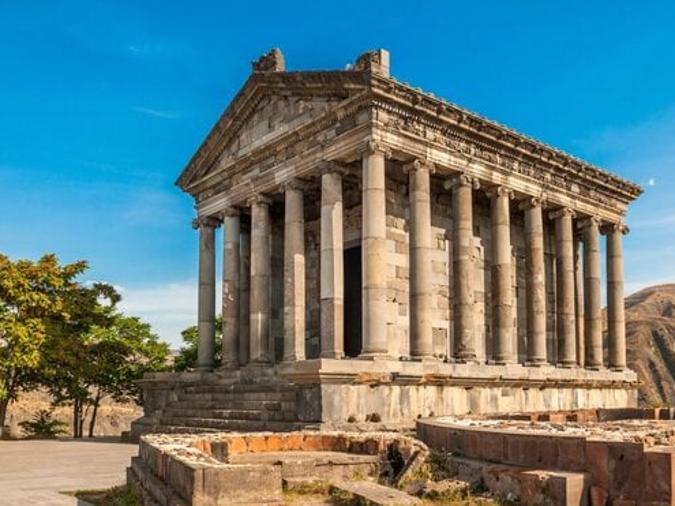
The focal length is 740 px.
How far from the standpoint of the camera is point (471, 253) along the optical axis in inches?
932

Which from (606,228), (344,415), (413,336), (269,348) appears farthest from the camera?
(606,228)

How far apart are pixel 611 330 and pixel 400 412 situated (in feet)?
47.6

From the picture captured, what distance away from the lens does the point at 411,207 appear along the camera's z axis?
21440mm

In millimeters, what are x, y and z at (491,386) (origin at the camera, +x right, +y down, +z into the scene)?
(4507, 3908, 21757)

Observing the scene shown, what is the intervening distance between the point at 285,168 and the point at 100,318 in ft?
37.1

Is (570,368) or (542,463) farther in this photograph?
(570,368)

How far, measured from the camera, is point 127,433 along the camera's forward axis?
24678mm

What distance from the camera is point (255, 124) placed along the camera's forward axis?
25.8m

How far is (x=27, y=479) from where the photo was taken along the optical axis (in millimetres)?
13610

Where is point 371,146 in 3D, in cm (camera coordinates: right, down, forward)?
(93, -291, 2031)

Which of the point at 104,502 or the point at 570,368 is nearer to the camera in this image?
the point at 104,502

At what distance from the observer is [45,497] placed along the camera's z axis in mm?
11175

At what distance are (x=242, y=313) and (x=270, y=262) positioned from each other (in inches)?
102

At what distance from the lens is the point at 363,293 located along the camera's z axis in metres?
20.3

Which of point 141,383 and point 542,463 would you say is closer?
point 542,463

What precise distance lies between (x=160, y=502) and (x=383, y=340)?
12234 mm

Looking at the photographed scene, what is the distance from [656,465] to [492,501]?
5.92 feet

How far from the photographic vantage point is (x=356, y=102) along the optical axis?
20771 mm

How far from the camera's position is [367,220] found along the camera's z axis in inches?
800

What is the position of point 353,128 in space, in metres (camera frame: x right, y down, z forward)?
(0.46, -3.51, 21.02)

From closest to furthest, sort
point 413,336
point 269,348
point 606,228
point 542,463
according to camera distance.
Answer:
point 542,463
point 413,336
point 269,348
point 606,228

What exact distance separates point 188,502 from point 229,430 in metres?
13.2
